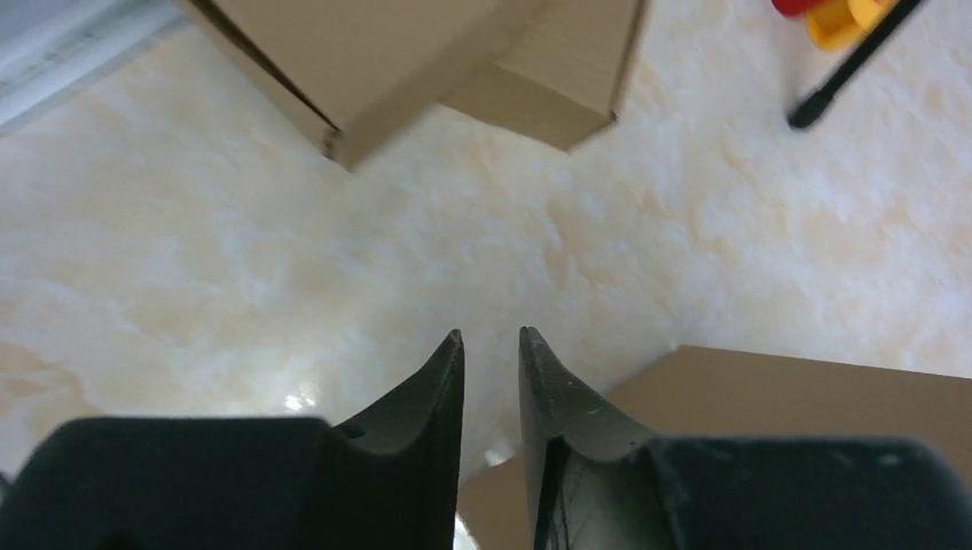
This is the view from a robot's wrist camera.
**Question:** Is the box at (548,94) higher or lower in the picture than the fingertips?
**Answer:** higher

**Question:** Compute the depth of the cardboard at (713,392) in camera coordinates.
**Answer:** 231 millimeters

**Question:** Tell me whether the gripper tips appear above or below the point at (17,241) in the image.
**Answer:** below

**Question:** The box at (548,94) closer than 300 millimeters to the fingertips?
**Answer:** yes

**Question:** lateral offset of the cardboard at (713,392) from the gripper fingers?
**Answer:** right: 103 millimeters

